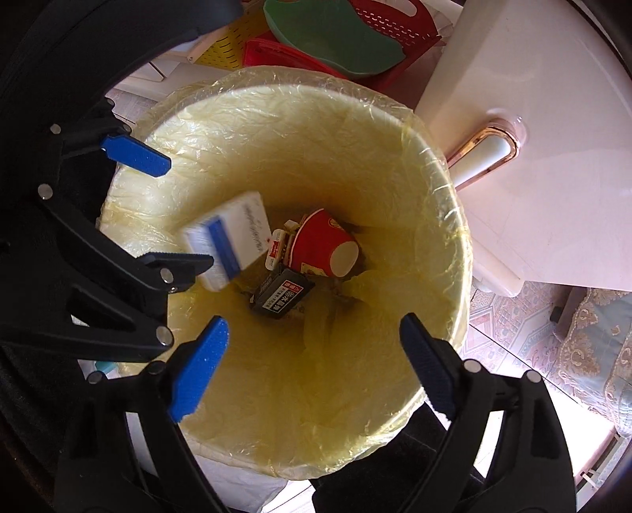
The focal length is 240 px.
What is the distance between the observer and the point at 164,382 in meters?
0.061

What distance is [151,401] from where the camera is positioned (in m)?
0.049

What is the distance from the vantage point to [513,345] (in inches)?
19.81

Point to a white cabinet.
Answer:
[553, 118]

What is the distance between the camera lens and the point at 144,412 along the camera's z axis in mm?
44

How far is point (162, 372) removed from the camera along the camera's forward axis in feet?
0.209
